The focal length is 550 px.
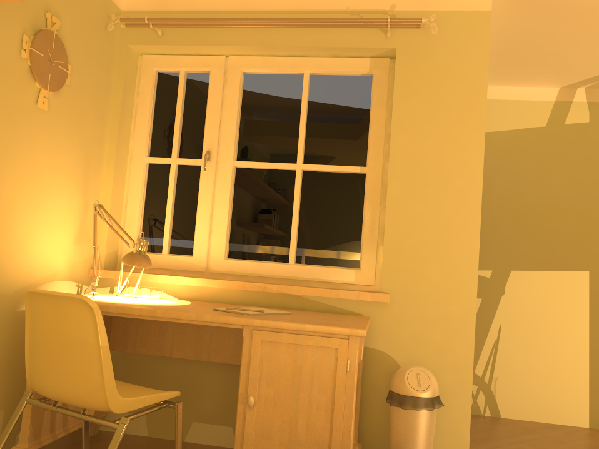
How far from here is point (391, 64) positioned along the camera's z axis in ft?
9.88

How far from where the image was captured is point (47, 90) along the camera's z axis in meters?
2.46

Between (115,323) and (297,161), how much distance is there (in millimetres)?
1288

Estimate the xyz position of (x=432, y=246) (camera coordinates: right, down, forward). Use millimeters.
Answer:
(658, 106, 2744)

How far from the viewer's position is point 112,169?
3.04 m

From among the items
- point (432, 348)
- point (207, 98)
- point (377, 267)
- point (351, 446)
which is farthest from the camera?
point (207, 98)

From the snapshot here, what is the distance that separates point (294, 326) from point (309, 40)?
160 centimetres

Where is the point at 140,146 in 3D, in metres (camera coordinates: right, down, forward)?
(-0.91, -0.45, 3.16)

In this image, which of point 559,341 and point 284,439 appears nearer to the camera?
point 284,439

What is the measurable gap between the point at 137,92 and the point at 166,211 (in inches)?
28.5

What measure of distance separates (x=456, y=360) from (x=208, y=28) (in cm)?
217

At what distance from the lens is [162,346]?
283 cm

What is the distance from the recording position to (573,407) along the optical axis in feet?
12.7

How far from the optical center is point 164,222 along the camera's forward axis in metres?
3.13

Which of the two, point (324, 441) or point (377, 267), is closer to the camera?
point (324, 441)

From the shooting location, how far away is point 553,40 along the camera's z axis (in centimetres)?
332

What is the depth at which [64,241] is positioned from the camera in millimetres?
2707

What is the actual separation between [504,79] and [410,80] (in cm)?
151

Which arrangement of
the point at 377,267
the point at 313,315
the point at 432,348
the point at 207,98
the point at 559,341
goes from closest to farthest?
the point at 313,315 → the point at 432,348 → the point at 377,267 → the point at 207,98 → the point at 559,341

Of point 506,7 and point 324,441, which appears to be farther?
point 506,7

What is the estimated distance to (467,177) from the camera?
275 centimetres

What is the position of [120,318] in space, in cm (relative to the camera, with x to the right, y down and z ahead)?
(-93, 49, 288)

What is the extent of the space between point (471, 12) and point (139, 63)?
6.12 ft
